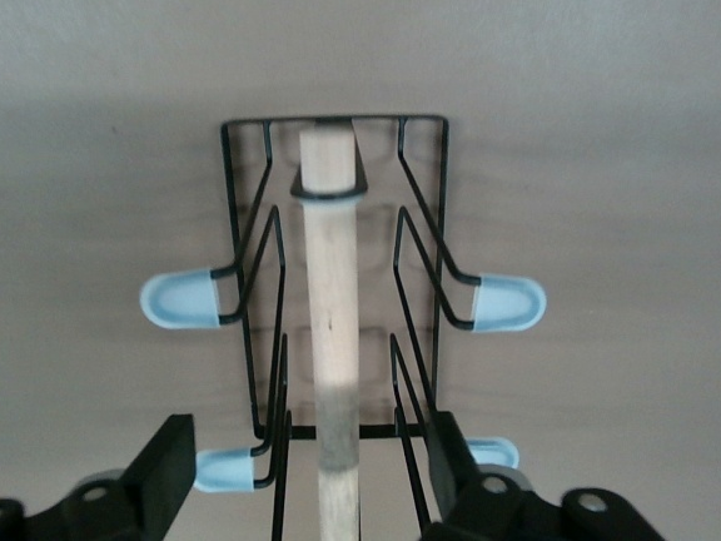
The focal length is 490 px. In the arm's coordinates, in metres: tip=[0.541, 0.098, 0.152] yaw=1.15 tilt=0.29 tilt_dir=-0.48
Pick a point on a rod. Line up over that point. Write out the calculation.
Rod: pixel (332, 278)
Spot straight below the gripper: (312, 429)
Offset right in the picture: about 0.009 m
Offset up in the picture: about 0.062 m
Picture right, in the arm's axes = (cos(yaw), sin(yaw)) = (cos(1.15), sin(1.15)) = (0.408, 0.913)
Picture up, in the arm's axes = (-sin(yaw), cos(yaw)) = (-0.913, 0.408)
Move = offset right * picture right + offset up * picture up = 0.009 * (0.408, 0.913) + 0.062 * (-0.913, 0.408) = (-0.053, 0.034) m
Target = tip + move = (0.541, 0.098) + (-0.053, 0.034) = (0.488, 0.132) m
Distance to move = sqrt((-0.053)^2 + 0.034^2) = 0.063 m
Lined up already (within 0.02 m)? 0.063 >= 0.02, so no
